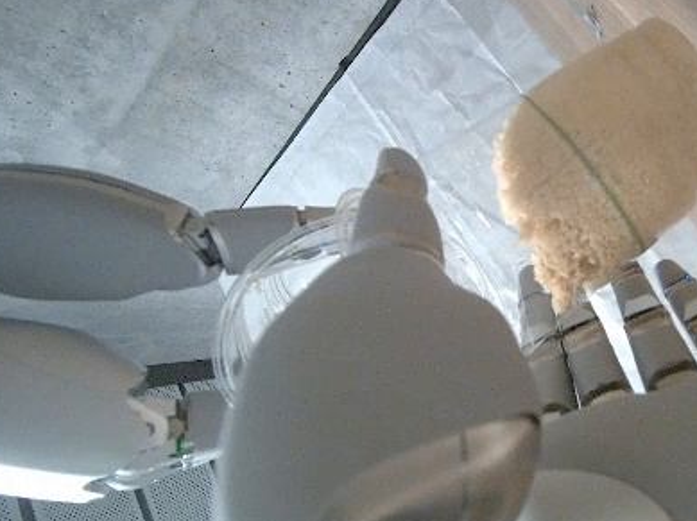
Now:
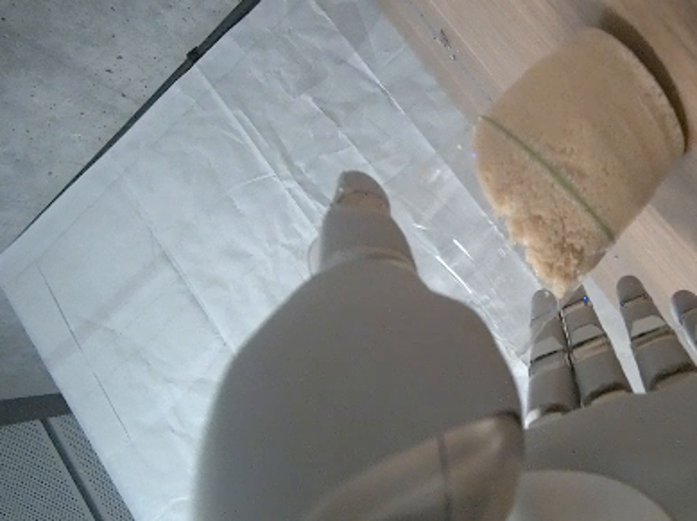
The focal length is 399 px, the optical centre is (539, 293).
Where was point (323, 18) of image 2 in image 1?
[452, 14]
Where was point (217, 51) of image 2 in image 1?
[363, 57]
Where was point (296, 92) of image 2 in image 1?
[429, 88]
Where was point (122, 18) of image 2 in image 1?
[291, 38]
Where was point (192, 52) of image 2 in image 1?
[343, 61]
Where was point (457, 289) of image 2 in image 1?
hidden
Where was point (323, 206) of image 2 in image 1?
[453, 197]
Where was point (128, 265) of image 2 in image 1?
hidden
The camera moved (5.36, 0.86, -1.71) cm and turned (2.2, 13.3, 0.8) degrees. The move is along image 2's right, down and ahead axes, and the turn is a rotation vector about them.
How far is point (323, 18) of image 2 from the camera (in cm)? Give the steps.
In image 1: (452, 14)
Lens distortion: small, but non-square pixels can throw off triangulation
Estimated depth: about 75.0 cm
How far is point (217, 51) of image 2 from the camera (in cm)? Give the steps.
In image 1: (363, 57)
Lens distortion: small, but non-square pixels can throw off triangulation
Estimated depth: about 76.6 cm
